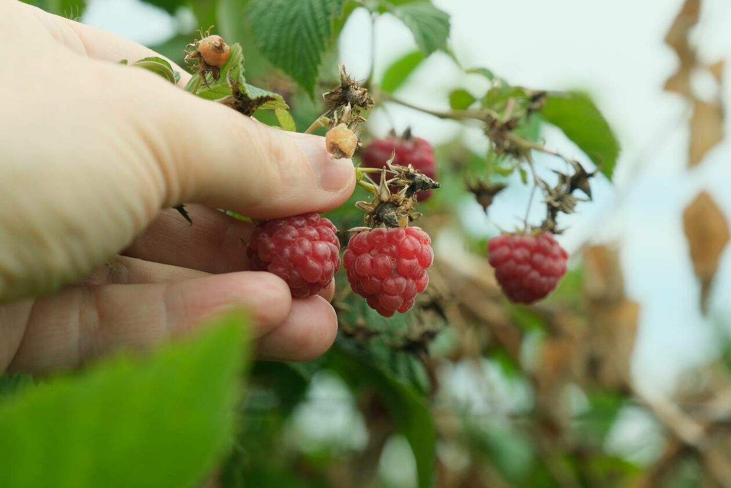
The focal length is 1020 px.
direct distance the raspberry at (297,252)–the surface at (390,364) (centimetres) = 8.8
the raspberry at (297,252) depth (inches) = 8.6
